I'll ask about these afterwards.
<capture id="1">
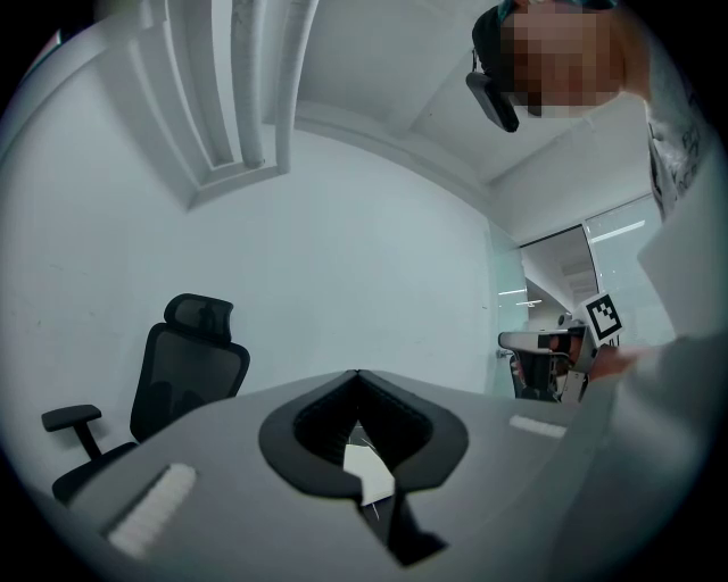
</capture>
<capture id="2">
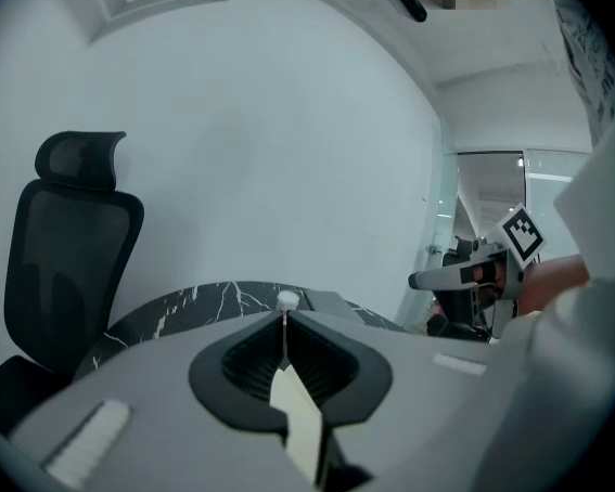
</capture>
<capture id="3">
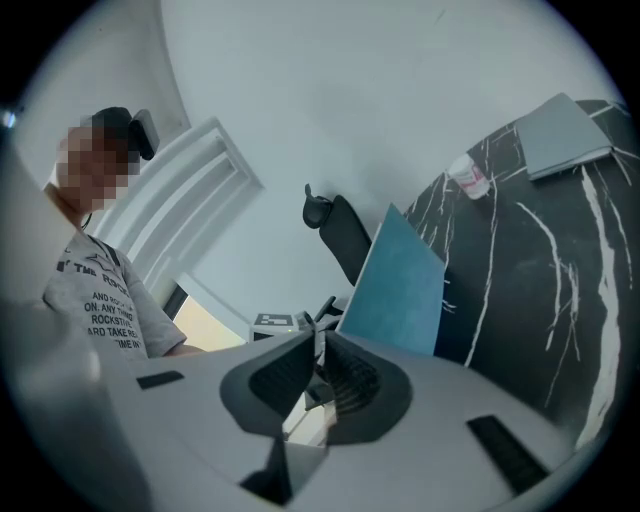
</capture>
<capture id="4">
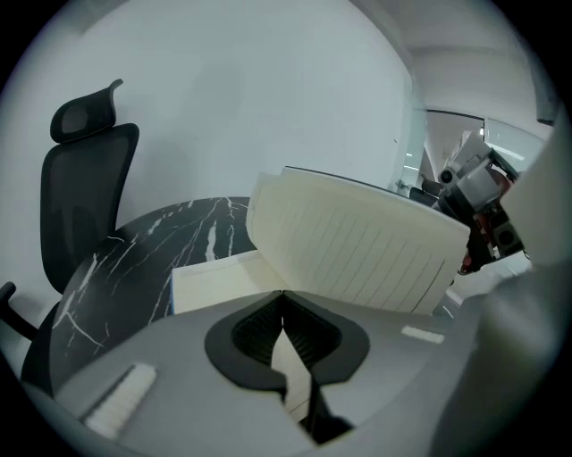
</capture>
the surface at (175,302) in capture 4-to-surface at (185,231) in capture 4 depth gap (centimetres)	13.7
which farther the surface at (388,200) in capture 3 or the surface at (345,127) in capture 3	surface at (388,200) in capture 3
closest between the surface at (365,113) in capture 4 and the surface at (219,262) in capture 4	surface at (219,262) in capture 4
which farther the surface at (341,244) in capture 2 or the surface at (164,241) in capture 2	surface at (341,244) in capture 2
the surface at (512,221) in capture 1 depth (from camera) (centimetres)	191.3
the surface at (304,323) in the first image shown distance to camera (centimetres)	86.1
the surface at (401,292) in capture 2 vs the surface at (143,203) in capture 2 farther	surface at (401,292) in capture 2
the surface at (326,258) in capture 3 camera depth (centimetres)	119.0
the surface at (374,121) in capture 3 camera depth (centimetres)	41.5
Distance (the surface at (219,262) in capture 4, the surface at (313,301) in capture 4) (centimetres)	16.6
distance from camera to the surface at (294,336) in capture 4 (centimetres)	8.7
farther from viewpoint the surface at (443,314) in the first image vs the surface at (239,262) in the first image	surface at (443,314) in the first image
